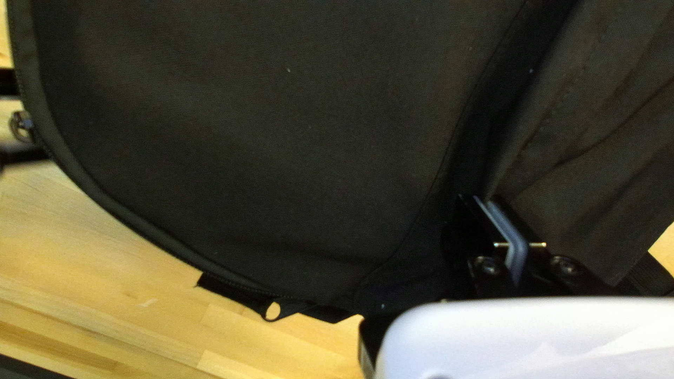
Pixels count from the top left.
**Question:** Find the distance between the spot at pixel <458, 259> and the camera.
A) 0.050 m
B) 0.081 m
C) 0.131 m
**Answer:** C)

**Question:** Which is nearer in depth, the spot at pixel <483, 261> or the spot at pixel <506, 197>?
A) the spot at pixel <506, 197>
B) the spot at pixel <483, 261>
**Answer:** B)

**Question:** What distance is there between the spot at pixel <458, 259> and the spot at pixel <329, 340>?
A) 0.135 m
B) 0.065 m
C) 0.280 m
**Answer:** C)

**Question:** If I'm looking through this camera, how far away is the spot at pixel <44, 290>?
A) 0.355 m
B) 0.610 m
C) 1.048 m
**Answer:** A)

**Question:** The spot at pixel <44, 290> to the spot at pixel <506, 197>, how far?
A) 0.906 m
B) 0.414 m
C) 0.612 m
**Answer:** B)

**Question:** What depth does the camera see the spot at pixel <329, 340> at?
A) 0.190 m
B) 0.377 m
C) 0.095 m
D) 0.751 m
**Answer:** B)

